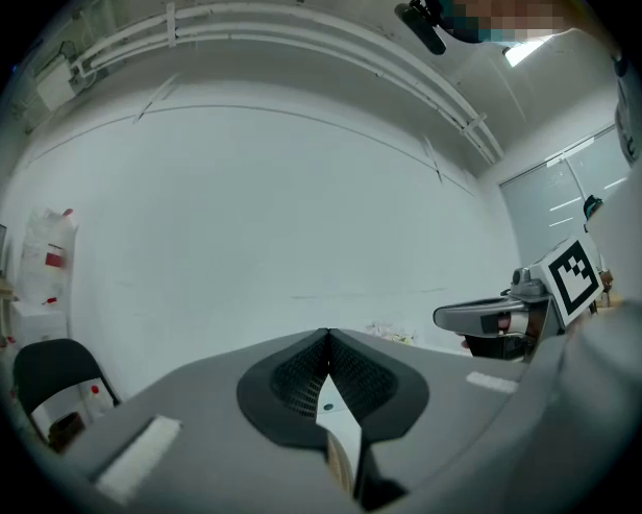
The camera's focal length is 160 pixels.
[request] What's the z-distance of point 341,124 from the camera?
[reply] 90.0 centimeters.
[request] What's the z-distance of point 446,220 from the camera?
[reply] 106.6 centimeters.
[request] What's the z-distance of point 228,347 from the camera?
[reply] 46.7 centimeters.
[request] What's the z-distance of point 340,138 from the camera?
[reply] 86.0 centimeters.
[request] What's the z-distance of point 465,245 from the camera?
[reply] 111.6 centimeters.
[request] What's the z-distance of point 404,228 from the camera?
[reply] 85.6 centimeters.
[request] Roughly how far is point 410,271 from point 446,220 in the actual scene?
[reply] 70.8 centimeters.
